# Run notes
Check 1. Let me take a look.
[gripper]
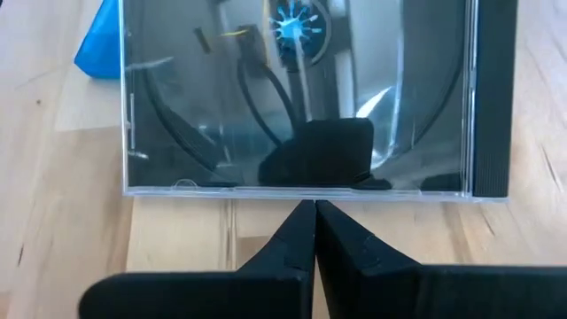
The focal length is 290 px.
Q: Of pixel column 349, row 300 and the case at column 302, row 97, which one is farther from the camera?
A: My answer is the case at column 302, row 97.
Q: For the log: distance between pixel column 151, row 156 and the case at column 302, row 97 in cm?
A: Just about 6 cm.
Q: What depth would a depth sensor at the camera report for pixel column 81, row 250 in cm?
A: It's about 11 cm away.
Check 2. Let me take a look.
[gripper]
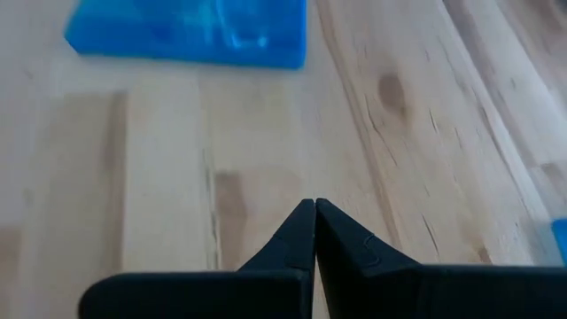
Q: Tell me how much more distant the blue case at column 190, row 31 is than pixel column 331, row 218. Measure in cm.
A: Looks like 8 cm.
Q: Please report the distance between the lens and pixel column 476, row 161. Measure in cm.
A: 16 cm or so.
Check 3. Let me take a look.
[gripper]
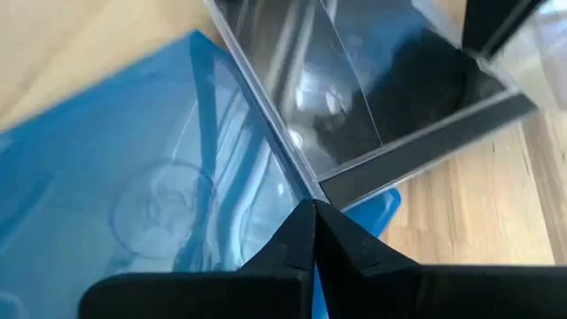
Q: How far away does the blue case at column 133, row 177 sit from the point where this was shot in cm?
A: 12 cm or so.
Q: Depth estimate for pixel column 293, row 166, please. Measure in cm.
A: Somewhere near 13 cm.
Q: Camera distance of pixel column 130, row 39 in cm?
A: It's roughly 15 cm from the lens.
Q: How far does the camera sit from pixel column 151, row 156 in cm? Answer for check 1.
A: Around 11 cm.
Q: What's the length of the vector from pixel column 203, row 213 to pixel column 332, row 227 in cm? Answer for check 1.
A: The distance is about 5 cm.
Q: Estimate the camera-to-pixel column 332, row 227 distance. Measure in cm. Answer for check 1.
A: Maybe 8 cm.
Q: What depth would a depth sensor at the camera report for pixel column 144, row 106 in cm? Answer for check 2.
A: Somewhere near 15 cm.
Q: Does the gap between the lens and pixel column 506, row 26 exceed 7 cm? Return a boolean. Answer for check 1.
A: true
